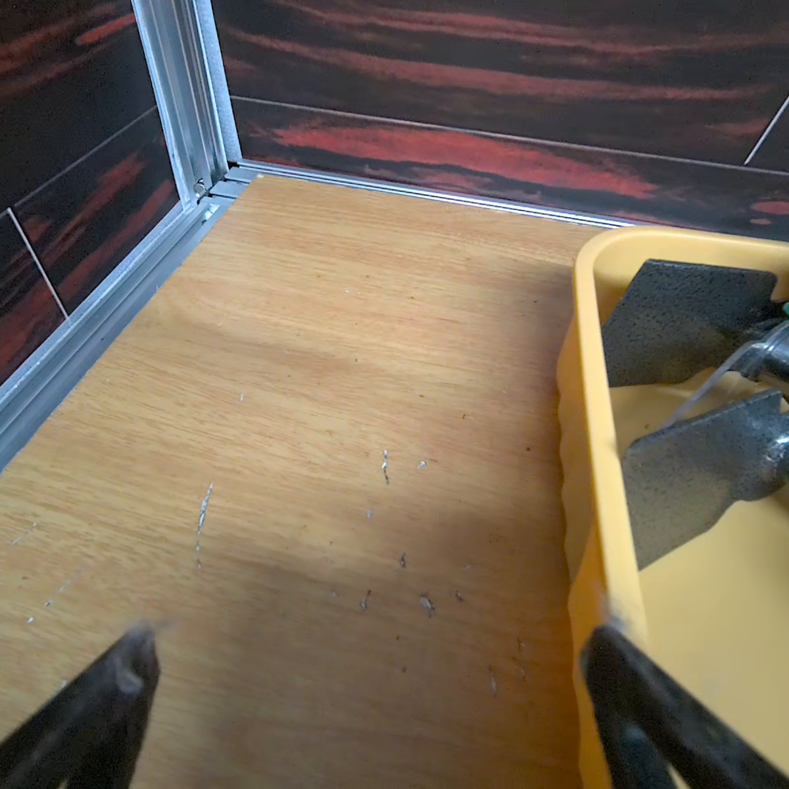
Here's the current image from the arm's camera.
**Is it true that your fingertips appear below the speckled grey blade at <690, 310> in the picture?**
Yes.

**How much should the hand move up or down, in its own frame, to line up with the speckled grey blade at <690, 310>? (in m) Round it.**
0.03 m up.

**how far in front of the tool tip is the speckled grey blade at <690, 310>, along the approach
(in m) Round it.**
~0.14 m.

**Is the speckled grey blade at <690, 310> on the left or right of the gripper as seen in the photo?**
Right.

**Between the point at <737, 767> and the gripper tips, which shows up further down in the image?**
The point at <737, 767>.

